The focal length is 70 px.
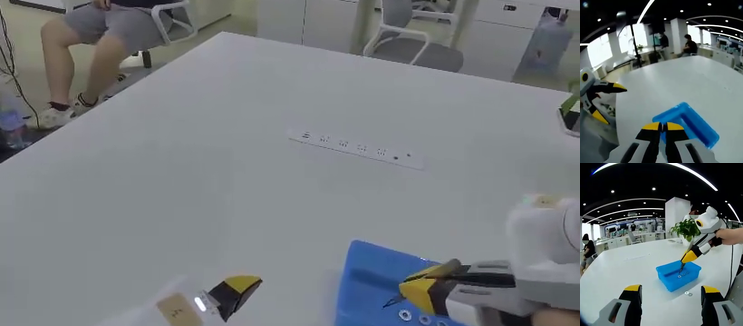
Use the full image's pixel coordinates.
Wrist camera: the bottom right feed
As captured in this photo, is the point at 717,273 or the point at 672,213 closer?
the point at 717,273

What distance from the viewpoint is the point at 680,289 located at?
22.8cm

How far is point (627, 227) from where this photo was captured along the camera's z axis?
16.004 feet

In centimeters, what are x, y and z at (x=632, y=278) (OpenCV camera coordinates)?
(-14.9, 16.5, 30.8)

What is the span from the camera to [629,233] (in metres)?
2.019

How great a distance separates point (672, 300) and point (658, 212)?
5520 mm

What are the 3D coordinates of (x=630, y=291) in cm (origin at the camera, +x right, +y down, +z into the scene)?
(-4.6, 6.3, 7.8)

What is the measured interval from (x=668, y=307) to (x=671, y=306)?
13mm

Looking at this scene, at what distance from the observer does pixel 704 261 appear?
41.3 cm

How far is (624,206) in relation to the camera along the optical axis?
12.518ft

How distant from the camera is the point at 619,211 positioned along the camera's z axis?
12.801ft

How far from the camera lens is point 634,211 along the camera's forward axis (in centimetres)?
470.6

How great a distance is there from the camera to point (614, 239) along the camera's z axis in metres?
2.252

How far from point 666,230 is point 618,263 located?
11.600 feet

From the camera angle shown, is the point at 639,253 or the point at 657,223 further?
the point at 657,223

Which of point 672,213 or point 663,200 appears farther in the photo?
point 663,200

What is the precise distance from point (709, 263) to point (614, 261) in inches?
29.04
